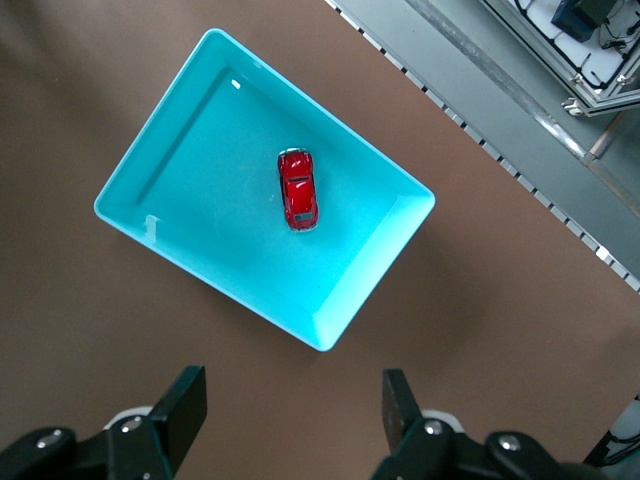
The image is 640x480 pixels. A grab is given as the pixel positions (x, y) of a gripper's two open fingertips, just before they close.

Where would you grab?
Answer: [[273, 191], [319, 187]]

